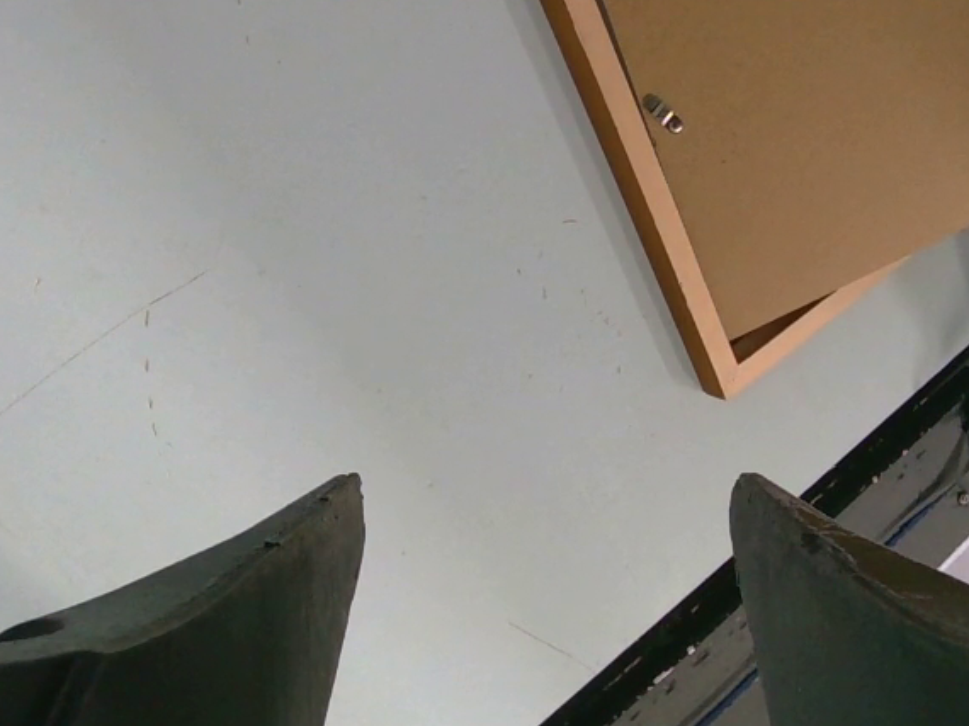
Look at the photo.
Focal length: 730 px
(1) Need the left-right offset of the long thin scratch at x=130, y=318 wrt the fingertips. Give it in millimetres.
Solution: Left by 165 millimeters
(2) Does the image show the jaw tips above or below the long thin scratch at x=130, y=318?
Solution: Below
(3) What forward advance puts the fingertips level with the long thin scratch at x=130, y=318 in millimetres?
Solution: Approx. 128 millimeters
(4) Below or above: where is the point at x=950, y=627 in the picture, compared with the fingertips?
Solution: Below
